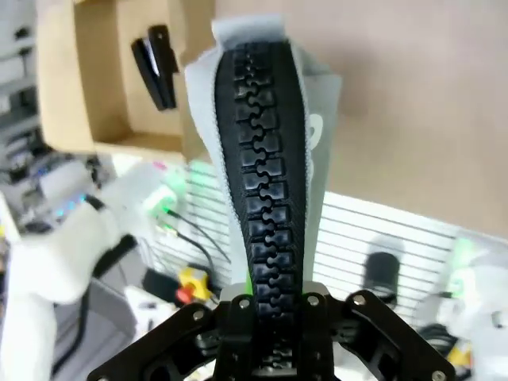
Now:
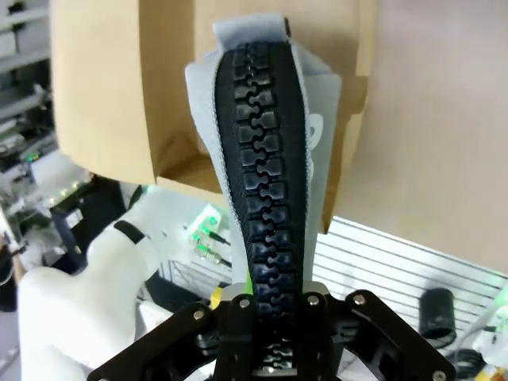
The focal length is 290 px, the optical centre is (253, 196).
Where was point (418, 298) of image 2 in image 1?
[363, 265]
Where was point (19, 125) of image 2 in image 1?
[29, 143]
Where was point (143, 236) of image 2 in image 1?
[106, 207]
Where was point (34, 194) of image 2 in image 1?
[43, 206]
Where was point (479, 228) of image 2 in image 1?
[354, 163]
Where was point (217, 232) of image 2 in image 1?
[175, 210]
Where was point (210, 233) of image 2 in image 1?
[168, 211]
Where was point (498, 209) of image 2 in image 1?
[367, 140]
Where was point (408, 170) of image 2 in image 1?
hidden
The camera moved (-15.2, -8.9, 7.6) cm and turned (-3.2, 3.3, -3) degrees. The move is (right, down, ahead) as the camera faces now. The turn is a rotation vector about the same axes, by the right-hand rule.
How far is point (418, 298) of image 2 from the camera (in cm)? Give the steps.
Same point in image 1: (363, 265)
Lens distortion: too large to triangulate
Depth ≈ 50.5 cm
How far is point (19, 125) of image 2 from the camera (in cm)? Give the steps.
Same point in image 1: (29, 143)
Lens distortion: too large to triangulate
Depth ≈ 175.8 cm
